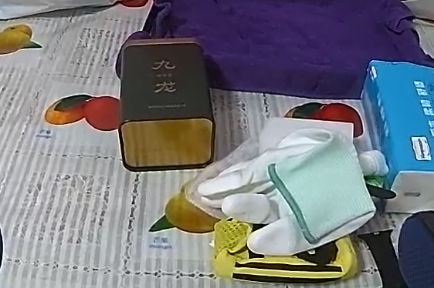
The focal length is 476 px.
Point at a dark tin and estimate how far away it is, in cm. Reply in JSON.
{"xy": [165, 111], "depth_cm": 39.5}
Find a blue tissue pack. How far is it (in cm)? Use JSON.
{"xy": [422, 134], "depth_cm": 38.1}
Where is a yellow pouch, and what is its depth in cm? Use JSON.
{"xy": [288, 261], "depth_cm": 31.7}
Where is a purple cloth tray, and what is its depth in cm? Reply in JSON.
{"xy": [288, 30], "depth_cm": 61.2}
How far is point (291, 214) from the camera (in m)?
0.323
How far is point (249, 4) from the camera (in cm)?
65.6
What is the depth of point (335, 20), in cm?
63.4
